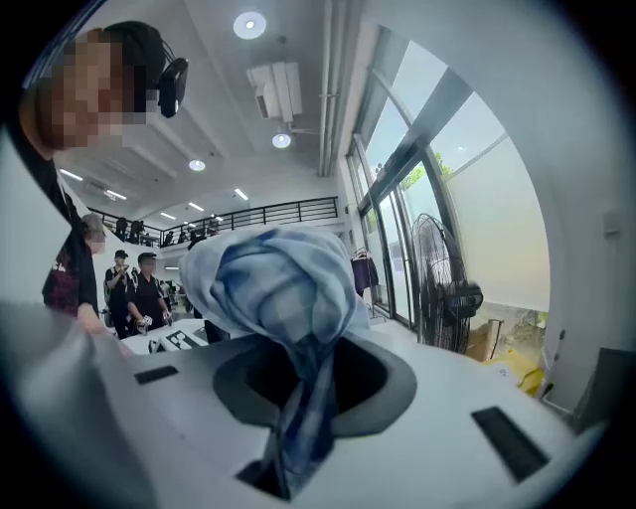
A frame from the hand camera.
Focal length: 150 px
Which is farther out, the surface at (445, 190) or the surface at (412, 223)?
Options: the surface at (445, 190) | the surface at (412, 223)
the surface at (412, 223)

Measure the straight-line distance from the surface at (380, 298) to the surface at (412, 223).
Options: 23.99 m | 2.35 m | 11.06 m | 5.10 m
2.35 m

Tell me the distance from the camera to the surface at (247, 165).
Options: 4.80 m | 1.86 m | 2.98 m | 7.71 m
4.80 m

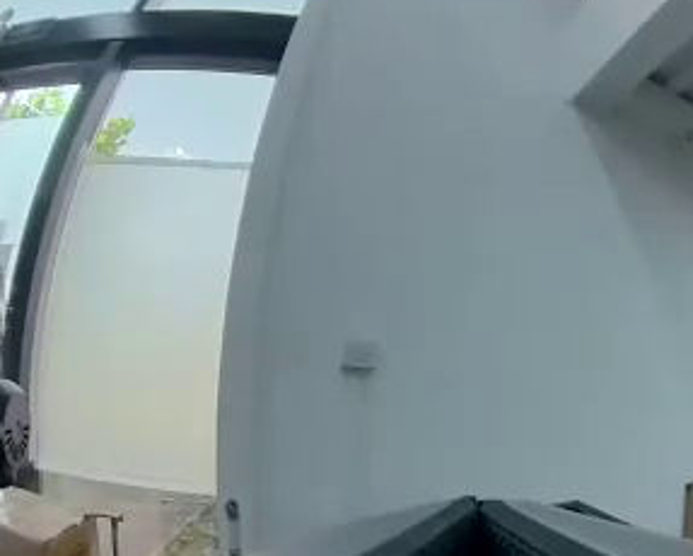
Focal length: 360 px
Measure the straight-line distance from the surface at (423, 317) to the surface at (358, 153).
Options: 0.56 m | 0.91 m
0.56 m

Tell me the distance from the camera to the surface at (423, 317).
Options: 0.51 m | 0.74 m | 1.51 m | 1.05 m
1.05 m

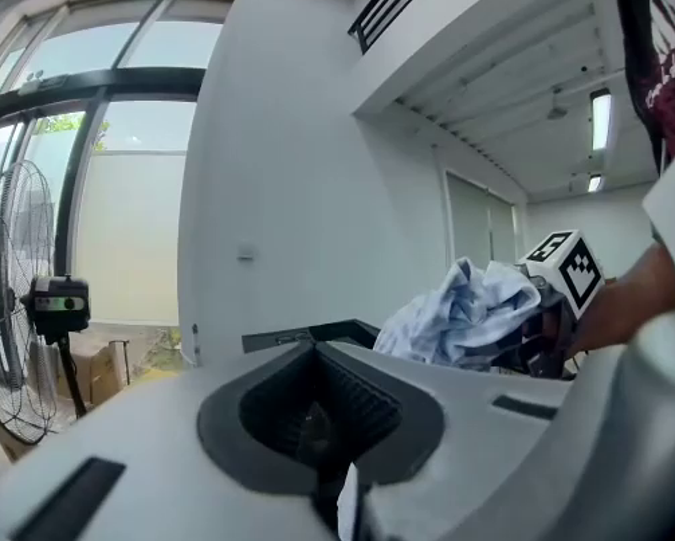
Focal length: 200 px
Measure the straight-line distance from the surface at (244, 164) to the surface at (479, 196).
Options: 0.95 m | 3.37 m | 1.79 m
3.37 m

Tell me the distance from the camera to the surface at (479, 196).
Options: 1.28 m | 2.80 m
2.80 m

